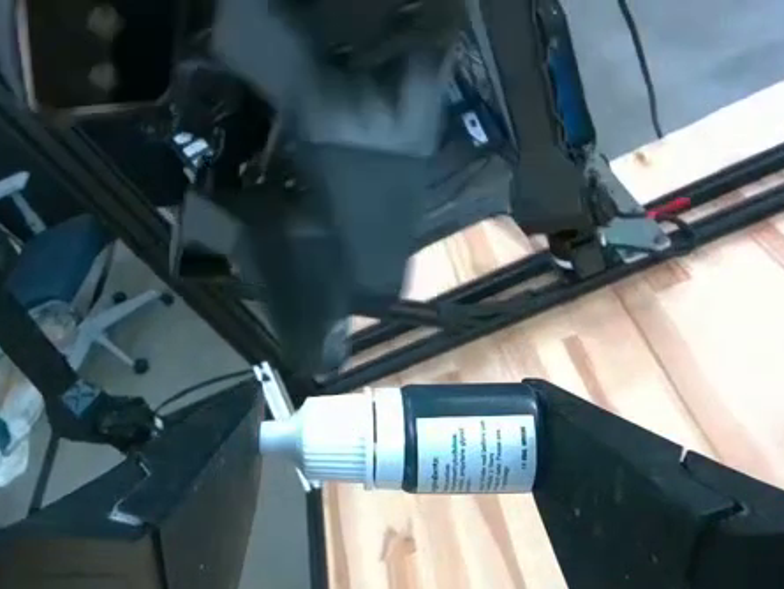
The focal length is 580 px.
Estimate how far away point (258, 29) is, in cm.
12.9
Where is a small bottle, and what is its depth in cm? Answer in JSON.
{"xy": [420, 439], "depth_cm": 9.2}
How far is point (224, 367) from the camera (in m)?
2.238
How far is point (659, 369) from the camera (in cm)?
54.1
